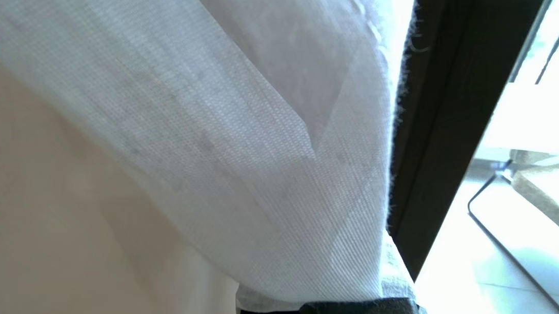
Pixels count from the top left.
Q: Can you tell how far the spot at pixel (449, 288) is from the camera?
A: about 149.1 cm
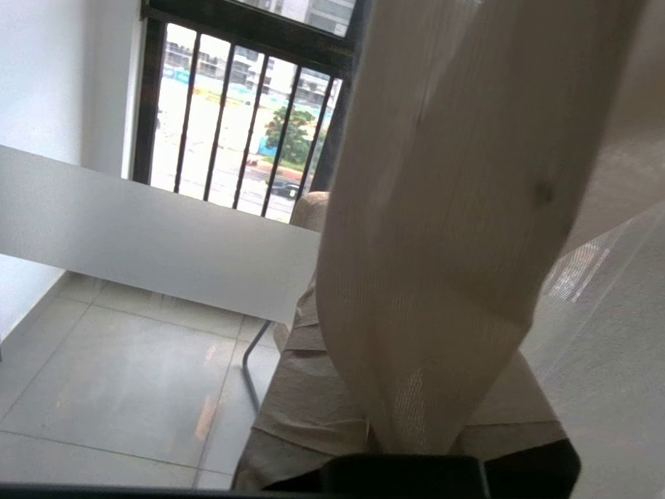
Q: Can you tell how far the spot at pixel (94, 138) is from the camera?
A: about 179.6 cm
